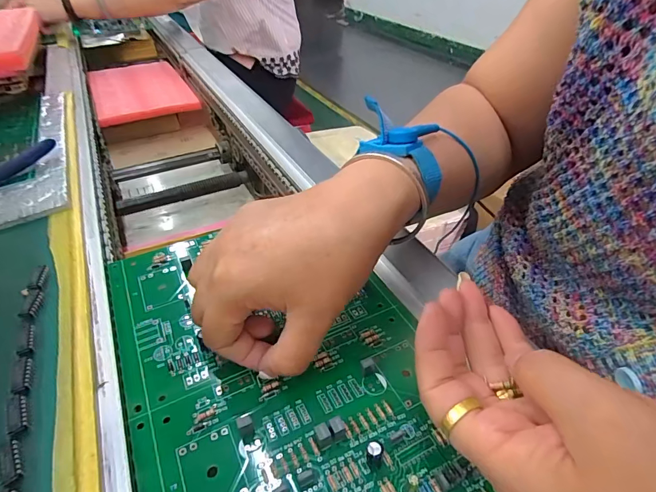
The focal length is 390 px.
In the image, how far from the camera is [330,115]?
239.1 cm

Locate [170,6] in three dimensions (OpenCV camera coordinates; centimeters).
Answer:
(-32.4, -49.3, 80.2)

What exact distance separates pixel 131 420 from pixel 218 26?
1004mm

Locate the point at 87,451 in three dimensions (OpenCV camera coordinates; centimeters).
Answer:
(-10.8, 9.2, 17.4)

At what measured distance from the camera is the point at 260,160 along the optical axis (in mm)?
438

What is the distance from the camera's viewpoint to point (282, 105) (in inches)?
44.79

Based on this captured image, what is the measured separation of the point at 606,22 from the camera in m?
0.193

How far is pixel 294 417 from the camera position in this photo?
19.8 cm

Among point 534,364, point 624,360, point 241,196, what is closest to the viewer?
point 534,364

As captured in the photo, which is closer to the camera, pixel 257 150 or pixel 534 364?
pixel 534 364

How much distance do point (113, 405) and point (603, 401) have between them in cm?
21.2

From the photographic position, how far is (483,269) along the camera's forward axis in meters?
0.378

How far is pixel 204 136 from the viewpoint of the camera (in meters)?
0.678

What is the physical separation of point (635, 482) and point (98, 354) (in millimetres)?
242

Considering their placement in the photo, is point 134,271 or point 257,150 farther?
point 257,150

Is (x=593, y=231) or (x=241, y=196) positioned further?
(x=241, y=196)

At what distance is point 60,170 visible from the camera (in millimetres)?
349

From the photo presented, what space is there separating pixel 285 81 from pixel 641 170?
1045mm

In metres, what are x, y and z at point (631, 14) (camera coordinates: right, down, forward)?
(0.145, -0.111, 0.186)

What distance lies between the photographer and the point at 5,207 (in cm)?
31.2

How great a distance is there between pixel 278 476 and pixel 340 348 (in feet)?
0.246

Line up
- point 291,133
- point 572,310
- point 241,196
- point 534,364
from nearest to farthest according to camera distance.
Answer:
point 534,364, point 572,310, point 291,133, point 241,196
